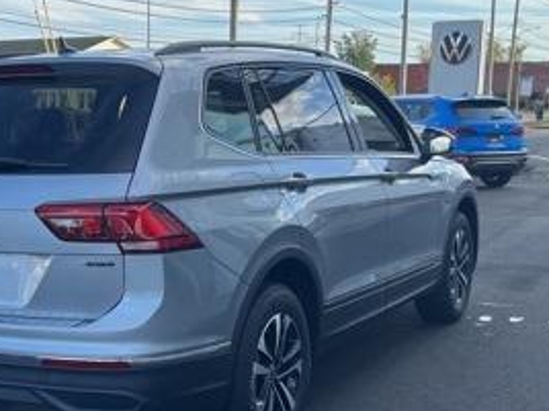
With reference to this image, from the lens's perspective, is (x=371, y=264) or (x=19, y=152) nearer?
(x=19, y=152)

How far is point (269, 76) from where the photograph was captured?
509cm

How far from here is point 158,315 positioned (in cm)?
385

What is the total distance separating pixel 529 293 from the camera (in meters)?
9.00

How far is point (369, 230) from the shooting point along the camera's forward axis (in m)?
5.77

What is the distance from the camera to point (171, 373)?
3906mm

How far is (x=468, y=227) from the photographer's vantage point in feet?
25.9

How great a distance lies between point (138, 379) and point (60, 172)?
85 cm

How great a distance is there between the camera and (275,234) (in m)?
4.61

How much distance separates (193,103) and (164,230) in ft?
2.21

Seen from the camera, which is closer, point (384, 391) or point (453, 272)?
point (384, 391)

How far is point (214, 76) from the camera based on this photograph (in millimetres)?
4559

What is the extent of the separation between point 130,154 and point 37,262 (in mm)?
546

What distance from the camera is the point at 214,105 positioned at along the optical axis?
14.8 ft

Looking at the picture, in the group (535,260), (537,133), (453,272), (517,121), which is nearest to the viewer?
(453,272)

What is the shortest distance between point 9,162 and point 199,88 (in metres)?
0.87

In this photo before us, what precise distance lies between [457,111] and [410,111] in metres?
0.80

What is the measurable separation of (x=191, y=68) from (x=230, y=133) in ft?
1.13

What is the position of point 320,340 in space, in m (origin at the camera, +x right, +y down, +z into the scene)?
(0.23, 0.68, 5.19)

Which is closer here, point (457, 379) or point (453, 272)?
point (457, 379)

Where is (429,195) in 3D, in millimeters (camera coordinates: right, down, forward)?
(979, -59, 6783)

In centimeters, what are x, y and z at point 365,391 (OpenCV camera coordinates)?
(52, 106, 589)

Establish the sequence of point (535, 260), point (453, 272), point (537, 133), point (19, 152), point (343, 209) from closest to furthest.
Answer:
point (19, 152) → point (343, 209) → point (453, 272) → point (535, 260) → point (537, 133)
